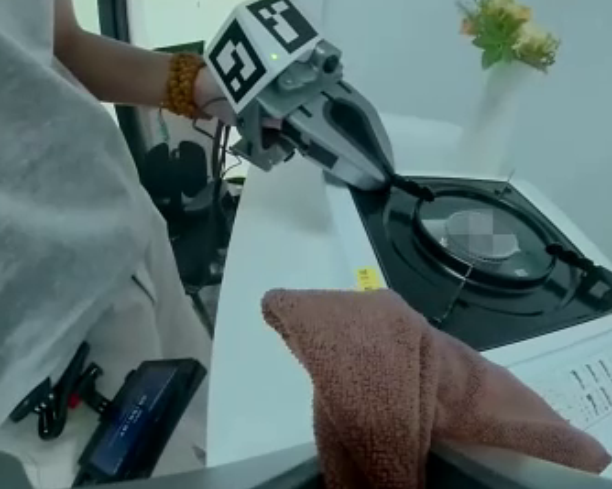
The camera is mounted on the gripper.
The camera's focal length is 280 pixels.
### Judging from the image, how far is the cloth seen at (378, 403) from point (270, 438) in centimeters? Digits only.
14.1

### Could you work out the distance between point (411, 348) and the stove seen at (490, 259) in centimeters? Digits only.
15.5

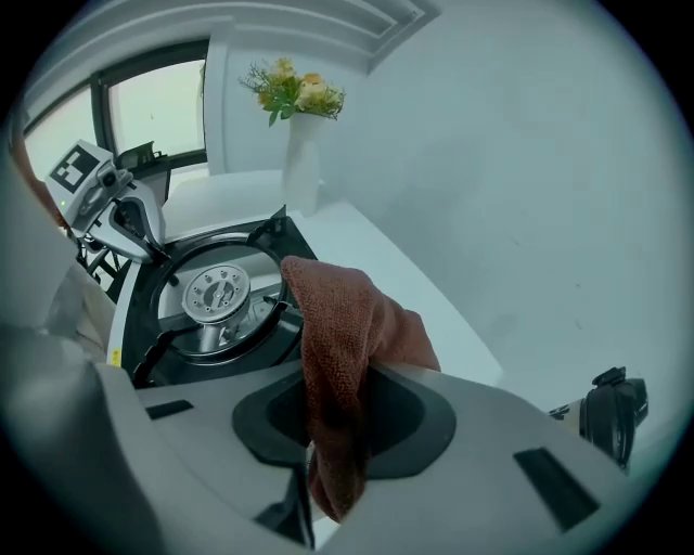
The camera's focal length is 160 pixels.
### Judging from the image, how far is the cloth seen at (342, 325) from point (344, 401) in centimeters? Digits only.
4.1

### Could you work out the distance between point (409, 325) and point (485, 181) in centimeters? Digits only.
70.7

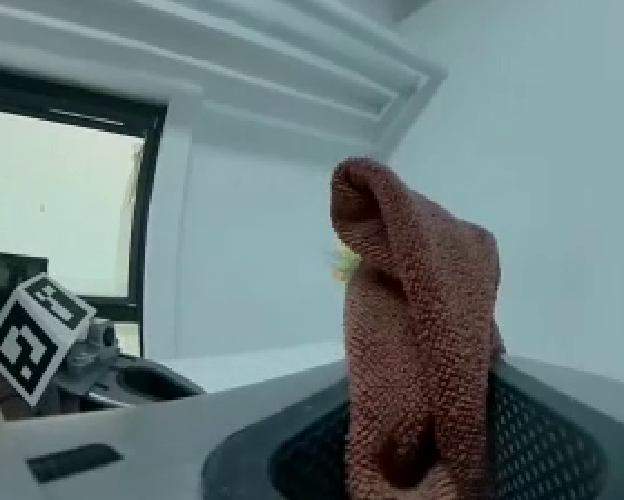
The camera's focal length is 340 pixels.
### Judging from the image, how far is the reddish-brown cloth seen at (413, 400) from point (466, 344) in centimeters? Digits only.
1.9

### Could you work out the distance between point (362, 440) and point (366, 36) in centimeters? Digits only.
137.3

